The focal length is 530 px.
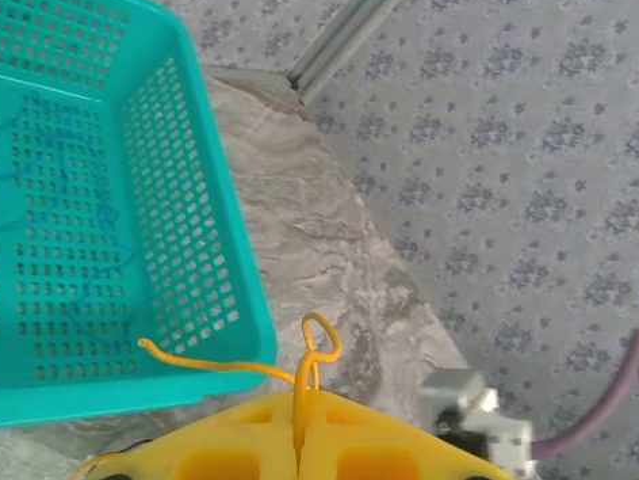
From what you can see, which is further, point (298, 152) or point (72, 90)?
point (298, 152)

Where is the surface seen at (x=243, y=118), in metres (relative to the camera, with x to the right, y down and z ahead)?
(-0.093, -0.146, 0.634)

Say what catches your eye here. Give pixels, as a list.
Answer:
- orange-yellow cable (316, 338)

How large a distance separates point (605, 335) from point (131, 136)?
56.3cm

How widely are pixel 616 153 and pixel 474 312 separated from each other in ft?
0.85

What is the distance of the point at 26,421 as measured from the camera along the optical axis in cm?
22.4

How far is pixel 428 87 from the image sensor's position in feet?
2.34

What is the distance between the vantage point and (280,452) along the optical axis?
0.230ft

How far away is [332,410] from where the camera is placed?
0.274 feet

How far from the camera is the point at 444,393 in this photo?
25.6 cm

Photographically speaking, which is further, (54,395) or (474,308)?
(474,308)

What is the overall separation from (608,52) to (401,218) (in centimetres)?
32.2

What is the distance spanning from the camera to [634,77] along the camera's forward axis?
0.57 metres

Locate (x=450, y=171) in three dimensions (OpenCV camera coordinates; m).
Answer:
(0.173, -0.091, 0.714)

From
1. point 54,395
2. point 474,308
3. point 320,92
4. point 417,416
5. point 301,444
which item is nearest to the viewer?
point 301,444

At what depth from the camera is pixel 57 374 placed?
33.9 cm

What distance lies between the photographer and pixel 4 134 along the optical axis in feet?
1.33

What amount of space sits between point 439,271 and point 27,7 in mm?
574
